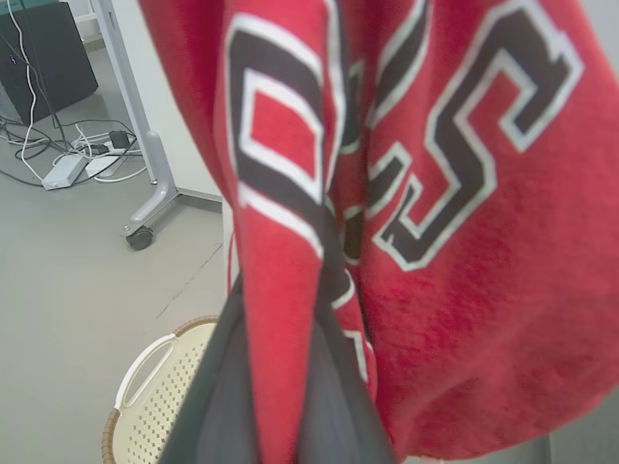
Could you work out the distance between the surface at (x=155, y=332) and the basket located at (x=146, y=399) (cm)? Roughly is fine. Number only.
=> 23
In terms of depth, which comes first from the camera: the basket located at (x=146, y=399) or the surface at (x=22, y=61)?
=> basket located at (x=146, y=399)
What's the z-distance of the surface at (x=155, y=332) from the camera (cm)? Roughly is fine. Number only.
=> 65
